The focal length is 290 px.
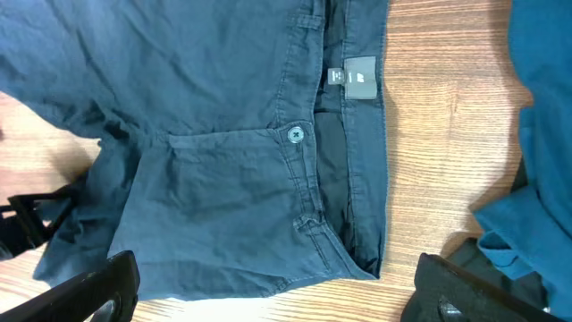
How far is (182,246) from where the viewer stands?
342 mm

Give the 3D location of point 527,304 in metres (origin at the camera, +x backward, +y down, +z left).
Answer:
(-0.062, 0.031, -0.053)

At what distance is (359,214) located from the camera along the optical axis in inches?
12.09

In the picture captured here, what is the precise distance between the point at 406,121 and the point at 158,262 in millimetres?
328

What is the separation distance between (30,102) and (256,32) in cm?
33.6

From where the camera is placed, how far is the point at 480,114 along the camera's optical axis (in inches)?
10.66

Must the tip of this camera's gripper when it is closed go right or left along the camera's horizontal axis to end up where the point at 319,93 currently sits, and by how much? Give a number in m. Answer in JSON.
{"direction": "right", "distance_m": 0.038}

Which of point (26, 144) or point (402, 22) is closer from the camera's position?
point (402, 22)

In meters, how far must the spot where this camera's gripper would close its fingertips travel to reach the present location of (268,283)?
0.258

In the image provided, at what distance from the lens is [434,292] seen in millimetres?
85

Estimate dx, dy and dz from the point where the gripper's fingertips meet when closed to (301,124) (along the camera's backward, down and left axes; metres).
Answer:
(-0.211, -0.072, -0.020)

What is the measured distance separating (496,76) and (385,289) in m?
0.246

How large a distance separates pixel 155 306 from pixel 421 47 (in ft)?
1.586

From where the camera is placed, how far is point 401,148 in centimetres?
29.5

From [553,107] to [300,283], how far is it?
28.8cm

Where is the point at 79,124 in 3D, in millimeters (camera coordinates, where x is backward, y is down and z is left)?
(-385, -48, 274)

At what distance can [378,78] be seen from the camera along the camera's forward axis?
0.285 meters

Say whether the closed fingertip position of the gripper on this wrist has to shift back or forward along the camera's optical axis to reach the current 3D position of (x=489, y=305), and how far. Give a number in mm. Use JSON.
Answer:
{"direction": "back", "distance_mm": 31}

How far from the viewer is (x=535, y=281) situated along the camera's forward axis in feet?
0.866

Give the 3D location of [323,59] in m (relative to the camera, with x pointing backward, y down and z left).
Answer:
(-0.295, -0.103, -0.042)

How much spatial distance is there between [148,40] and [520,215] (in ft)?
1.407

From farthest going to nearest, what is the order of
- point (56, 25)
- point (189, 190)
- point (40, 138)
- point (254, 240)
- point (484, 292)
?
point (40, 138)
point (56, 25)
point (189, 190)
point (254, 240)
point (484, 292)

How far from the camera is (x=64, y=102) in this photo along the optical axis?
15.29 inches

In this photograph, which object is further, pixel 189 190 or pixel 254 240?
pixel 189 190

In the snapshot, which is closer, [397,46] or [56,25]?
[397,46]

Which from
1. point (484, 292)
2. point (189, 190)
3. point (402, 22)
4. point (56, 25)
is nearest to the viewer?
point (484, 292)

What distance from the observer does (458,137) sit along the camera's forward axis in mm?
279
